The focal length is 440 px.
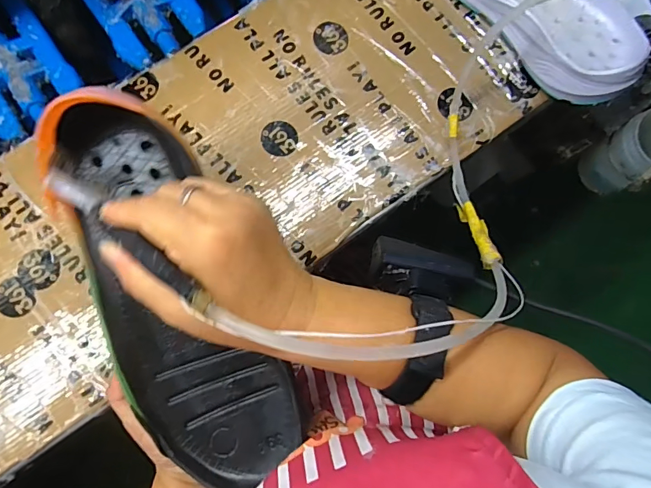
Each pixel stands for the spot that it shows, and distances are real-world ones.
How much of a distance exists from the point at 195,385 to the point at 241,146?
0.685ft

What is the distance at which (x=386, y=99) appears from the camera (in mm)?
412

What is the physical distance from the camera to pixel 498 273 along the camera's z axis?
0.331 meters

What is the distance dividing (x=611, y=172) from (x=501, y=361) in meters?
0.387

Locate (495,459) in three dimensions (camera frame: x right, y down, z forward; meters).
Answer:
(0.081, 0.102, 0.206)

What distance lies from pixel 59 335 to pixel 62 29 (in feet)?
3.219

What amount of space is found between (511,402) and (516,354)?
0.029 m

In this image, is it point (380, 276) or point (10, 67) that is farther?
point (10, 67)

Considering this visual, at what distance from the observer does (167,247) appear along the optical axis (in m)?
0.211

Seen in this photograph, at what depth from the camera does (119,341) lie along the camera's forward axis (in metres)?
0.299

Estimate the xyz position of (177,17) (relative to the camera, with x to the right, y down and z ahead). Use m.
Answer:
(-0.156, -0.240, 0.475)

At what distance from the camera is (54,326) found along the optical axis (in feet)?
1.260

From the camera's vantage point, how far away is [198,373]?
311 mm

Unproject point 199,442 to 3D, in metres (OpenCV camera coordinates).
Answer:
(-0.087, 0.138, 0.311)

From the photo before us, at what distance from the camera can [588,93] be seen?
14.72 inches

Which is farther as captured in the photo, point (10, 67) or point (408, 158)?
point (10, 67)

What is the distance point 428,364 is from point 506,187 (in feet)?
3.395

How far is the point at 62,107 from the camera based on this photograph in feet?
0.844

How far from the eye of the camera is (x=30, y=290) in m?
0.386

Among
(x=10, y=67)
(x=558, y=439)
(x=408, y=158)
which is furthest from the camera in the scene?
(x=10, y=67)

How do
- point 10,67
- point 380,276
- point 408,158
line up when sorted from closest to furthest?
point 380,276
point 408,158
point 10,67

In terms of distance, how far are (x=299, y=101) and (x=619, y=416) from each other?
1.115 ft

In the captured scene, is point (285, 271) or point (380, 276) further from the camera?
point (380, 276)
